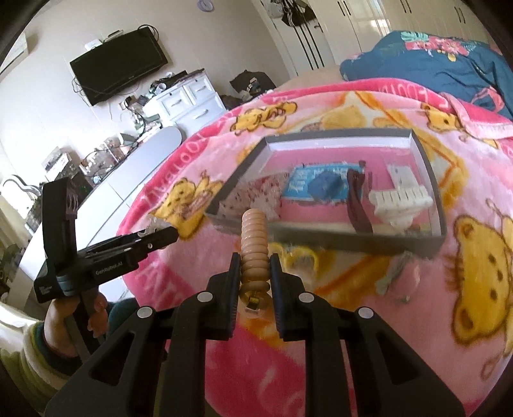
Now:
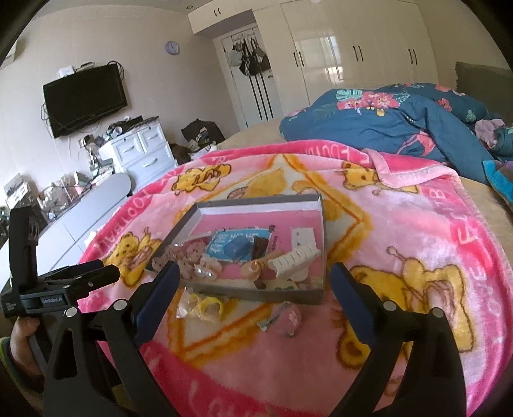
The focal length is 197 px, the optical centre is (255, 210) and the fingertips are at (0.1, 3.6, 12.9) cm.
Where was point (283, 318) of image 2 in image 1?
[406, 275]
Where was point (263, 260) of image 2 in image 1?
[362, 199]
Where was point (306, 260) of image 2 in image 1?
[413, 201]
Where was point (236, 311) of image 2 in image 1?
[334, 267]
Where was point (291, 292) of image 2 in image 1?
[406, 240]
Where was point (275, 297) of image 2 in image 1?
[384, 247]
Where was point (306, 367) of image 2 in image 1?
[421, 343]
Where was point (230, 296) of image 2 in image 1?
[326, 245]
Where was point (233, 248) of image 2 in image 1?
[321, 184]
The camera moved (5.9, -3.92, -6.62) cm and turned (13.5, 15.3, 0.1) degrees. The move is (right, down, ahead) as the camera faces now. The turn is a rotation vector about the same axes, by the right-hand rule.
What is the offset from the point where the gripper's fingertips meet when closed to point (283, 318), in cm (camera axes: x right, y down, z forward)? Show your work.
Match in image 1: (406, 275)
Lens distortion: too large to triangulate
Depth by eye ≈ 20.0 cm
Right of the camera ≈ 3.2 cm
Down from the camera ≈ 12.3 cm
From the fingertips = (right, down, depth) - fingertips = (3.2, 12.3, 20.0) - (0.1, 3.6, 12.9) = (3.1, 8.7, 7.1) cm
Is that point where the fingertips would close? no
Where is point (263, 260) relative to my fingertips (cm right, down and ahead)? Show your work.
Match in image 1: (362, 199)
Lens distortion: too large to triangulate
Depth by eye ≈ 27.7 cm
Right of the camera = (x - centre x) * depth / focal length = (263 - 255) * 27.7 / 197 = 1.1 cm
Down from the camera = (y - centre y) * depth / focal length = (260 - 210) * 27.7 / 197 = 7.0 cm
From the fingertips = (right, down, depth) - fingertips = (1.1, 7.0, 27.7) - (0.1, 3.6, 12.9) = (1.0, 3.4, 14.8) cm
Is that point where the fingertips would close? no
